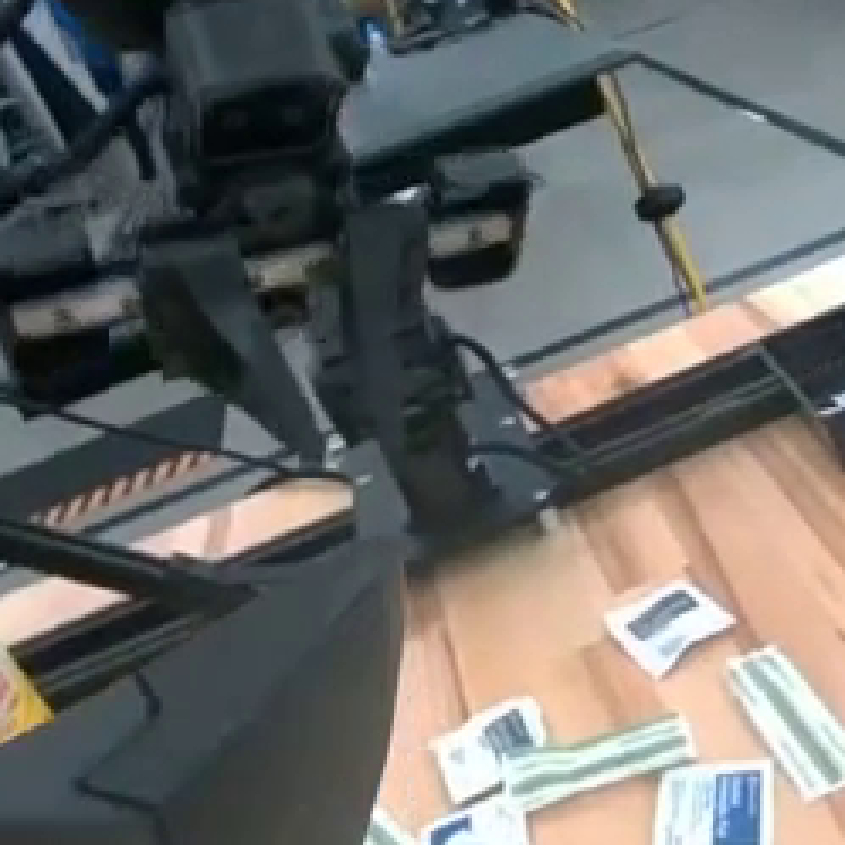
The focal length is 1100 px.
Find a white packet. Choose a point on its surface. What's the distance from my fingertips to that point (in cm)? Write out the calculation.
Where the fingertips would meet: at (695, 576), depth ≈ 10.9 cm
White packet: at (670, 619), depth ≈ 57.0 cm
Forward = object depth - fingertip depth = 57.0 - 10.9 = 46.1 cm
Right of the fingertips ≈ 3.2 cm
Down from the fingertips ≈ 10.1 cm
Distance = √(forward² + right² + down²) = √(46.1² + 3.2² + 10.1²) = 47.3 cm
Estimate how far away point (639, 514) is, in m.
0.662
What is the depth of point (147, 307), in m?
0.345
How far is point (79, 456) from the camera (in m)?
3.150
